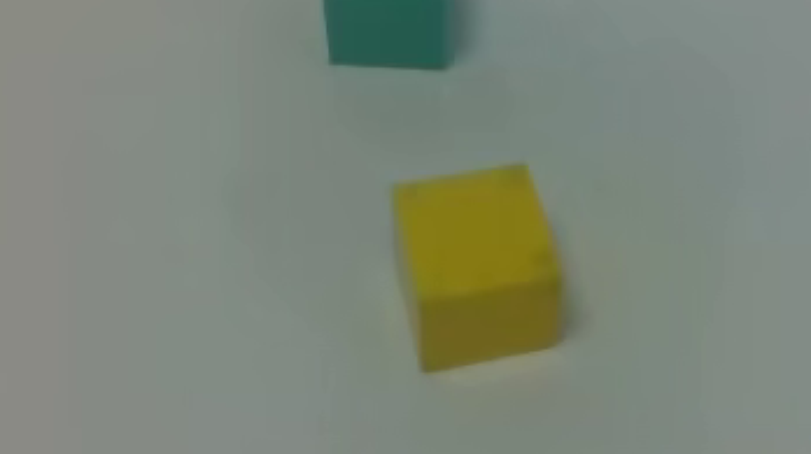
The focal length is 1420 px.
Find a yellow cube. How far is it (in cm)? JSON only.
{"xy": [483, 278], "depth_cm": 39.3}
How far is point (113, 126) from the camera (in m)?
0.478
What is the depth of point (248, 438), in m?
0.404
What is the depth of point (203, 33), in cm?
50.7
